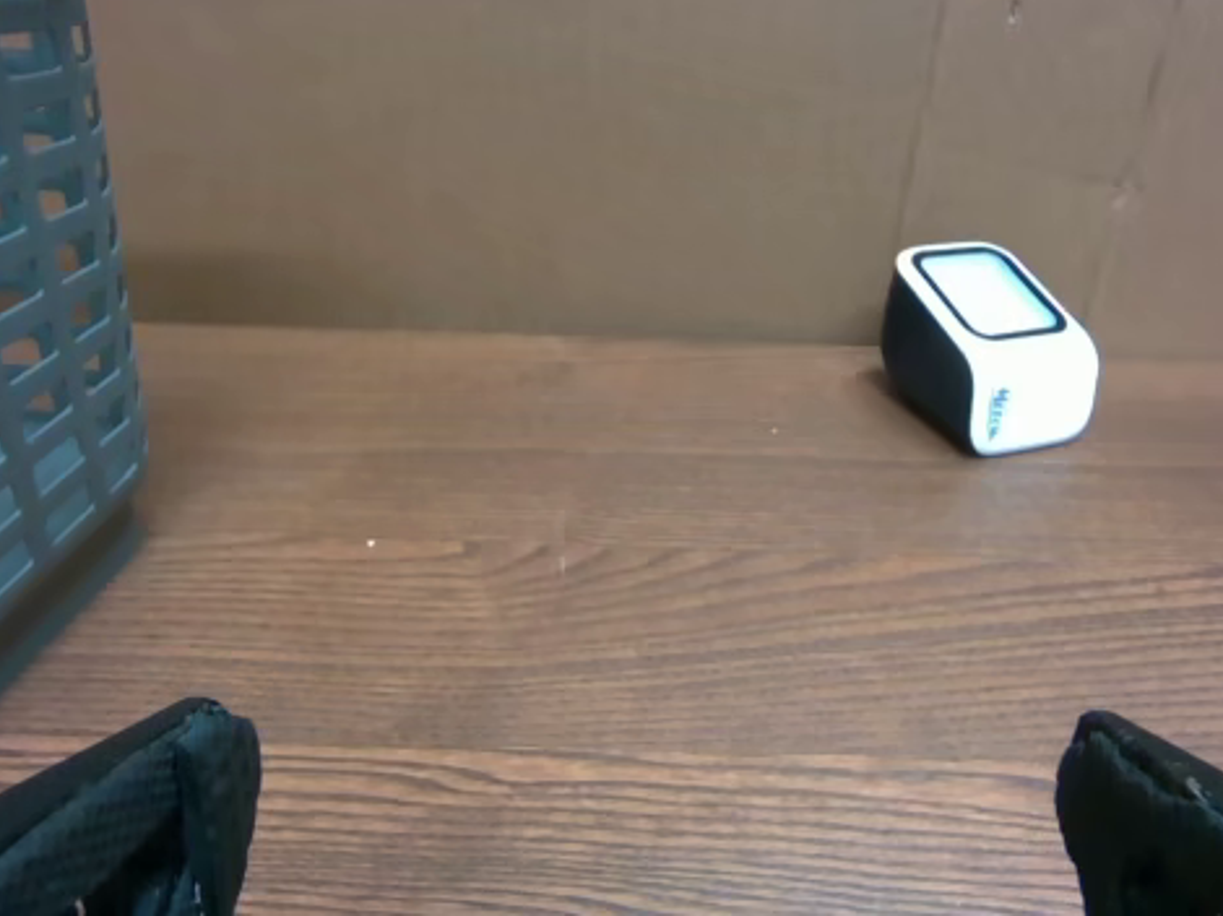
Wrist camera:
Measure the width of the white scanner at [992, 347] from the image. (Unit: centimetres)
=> 14.6
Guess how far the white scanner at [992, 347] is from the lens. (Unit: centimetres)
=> 46.8
